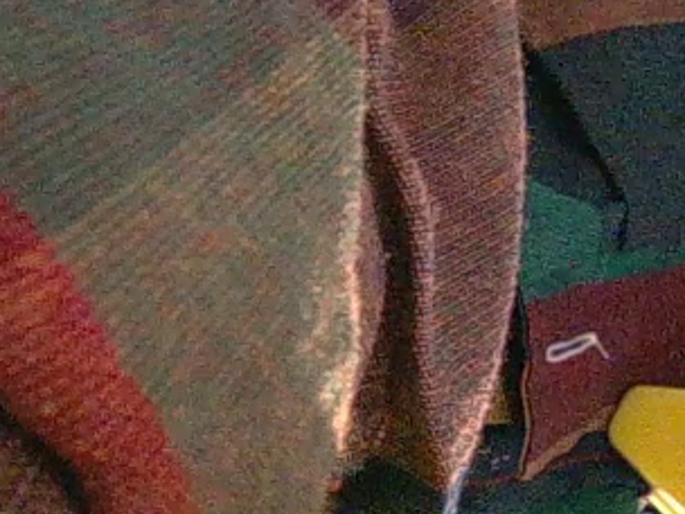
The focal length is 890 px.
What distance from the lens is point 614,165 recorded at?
21.8cm

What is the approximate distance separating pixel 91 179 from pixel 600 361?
0.573ft

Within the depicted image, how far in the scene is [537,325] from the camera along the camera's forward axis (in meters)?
0.203

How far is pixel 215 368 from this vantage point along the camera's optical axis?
0.204 ft

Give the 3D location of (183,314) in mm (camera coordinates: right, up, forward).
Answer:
(-11, -4, 60)

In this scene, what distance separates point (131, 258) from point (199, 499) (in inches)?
0.66

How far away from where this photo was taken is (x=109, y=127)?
0.059m

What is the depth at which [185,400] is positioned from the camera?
0.192 feet

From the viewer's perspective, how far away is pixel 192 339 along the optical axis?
0.060m

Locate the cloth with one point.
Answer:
[163,197]

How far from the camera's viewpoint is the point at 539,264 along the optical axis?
0.206 meters

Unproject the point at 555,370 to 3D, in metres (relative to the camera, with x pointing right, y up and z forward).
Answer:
(0.047, -0.025, 0.205)

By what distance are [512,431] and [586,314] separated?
0.104ft

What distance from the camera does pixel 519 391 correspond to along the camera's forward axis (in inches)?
7.91
